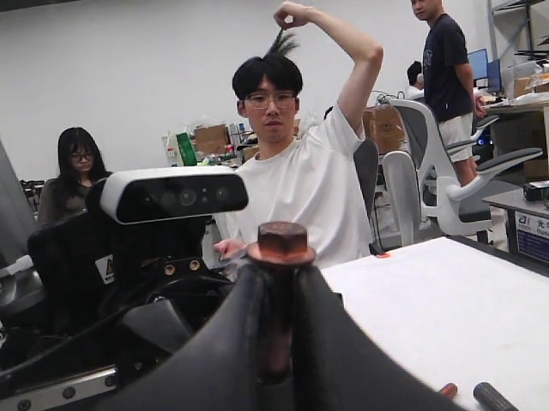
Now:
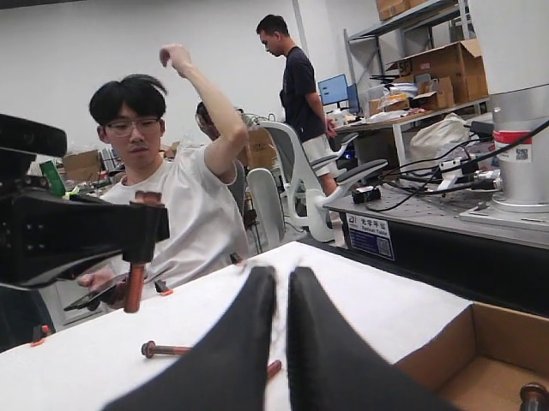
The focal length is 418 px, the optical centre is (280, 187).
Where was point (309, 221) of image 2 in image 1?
[438, 211]
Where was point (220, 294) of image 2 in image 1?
[363, 287]
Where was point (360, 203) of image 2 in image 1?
[536, 201]
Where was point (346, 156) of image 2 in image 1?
[479, 141]
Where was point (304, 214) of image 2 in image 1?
[433, 203]
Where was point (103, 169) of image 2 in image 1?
[229, 143]
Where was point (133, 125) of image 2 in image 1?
[270, 98]
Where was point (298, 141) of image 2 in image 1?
[435, 122]
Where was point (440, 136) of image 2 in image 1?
out of view
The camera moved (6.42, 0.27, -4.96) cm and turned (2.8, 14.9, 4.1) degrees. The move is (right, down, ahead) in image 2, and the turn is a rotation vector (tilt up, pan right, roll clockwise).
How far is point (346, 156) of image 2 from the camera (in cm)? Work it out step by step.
Match in image 1: (479, 141)
Lens distortion: small
Corrected for the turn = (479, 141) rotated by (-2.8, -14.9, -4.1) degrees = (355, 155)
Shift in x = 355 - 346 = 9 px, too small to triangulate
Estimated depth: about 357.2 cm
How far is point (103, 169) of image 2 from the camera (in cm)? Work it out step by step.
Match in image 1: (229, 143)
Lens distortion: small
Corrected for the turn = (229, 143) rotated by (-2.8, -14.9, -4.1) degrees = (110, 169)
Shift in x = 110 - 103 = 7 px, too small to triangulate
Estimated depth: about 344.2 cm
